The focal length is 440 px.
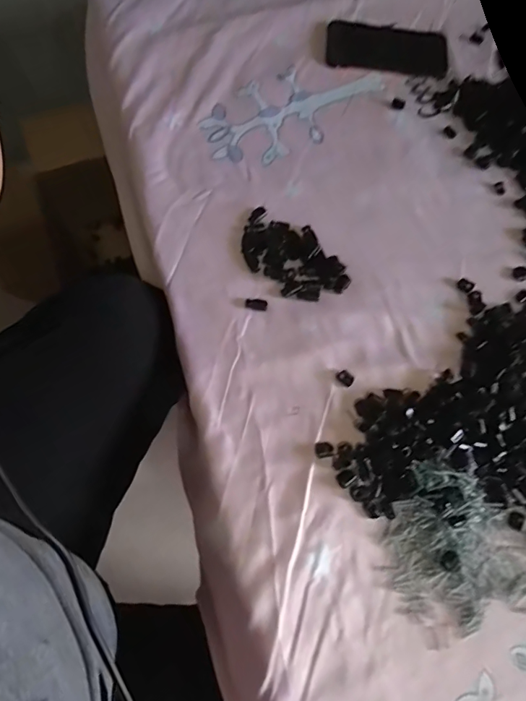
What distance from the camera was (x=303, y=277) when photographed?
17.31 inches

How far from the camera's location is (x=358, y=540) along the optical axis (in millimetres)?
363

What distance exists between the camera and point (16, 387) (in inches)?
15.06

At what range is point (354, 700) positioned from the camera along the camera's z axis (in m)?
0.327

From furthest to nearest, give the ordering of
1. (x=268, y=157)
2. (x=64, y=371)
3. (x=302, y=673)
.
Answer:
(x=268, y=157) > (x=64, y=371) > (x=302, y=673)

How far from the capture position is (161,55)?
52.2 cm

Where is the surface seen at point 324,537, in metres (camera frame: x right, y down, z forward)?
(0.051, 0.153, 0.361)

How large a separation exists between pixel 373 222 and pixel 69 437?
14.37 inches

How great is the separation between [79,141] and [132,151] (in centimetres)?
42.0

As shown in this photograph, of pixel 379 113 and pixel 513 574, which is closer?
pixel 513 574

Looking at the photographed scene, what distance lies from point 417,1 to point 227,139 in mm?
336

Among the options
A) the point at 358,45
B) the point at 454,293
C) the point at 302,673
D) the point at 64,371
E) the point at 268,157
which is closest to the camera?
the point at 302,673

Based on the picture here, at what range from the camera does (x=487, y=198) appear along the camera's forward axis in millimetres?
482

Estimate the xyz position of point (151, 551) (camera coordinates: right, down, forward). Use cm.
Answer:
(-20.3, 36.5, 80.2)

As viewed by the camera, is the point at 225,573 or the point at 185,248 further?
the point at 185,248

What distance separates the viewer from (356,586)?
35.3 centimetres

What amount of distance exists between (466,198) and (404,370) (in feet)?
0.704

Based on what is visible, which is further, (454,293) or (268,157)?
(268,157)

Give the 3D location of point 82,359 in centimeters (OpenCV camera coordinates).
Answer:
(-16.8, 0.8, 40.8)

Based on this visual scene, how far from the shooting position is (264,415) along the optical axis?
39.4 centimetres

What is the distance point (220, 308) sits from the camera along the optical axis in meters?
0.423

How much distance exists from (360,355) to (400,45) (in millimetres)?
419

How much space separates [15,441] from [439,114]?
0.567m
